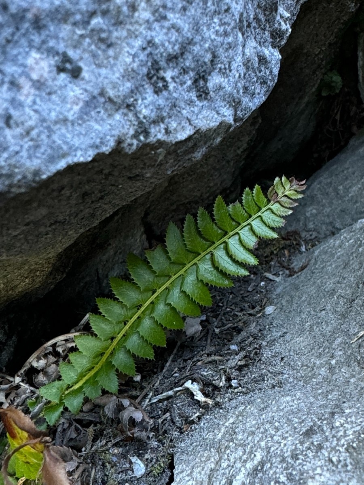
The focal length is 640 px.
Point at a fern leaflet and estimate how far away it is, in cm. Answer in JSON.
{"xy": [168, 291], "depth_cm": 28.3}
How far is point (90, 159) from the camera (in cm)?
21.1
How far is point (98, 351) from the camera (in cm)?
27.0
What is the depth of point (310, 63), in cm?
33.8
